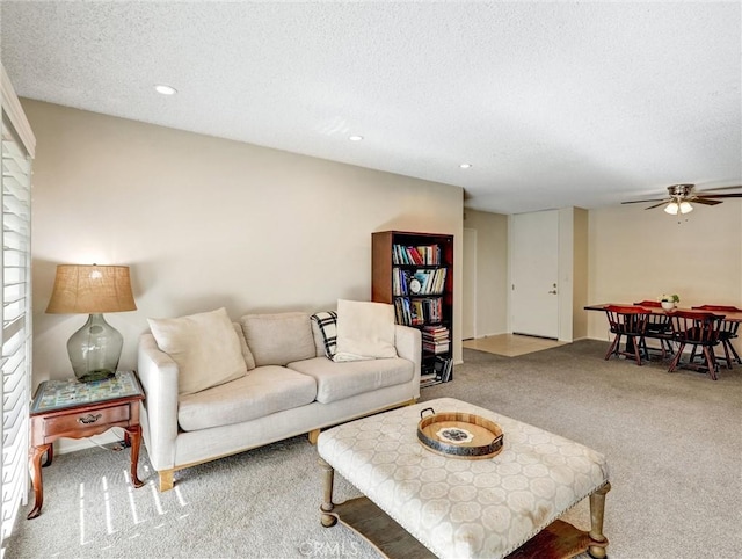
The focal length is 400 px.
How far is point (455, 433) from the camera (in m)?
1.797
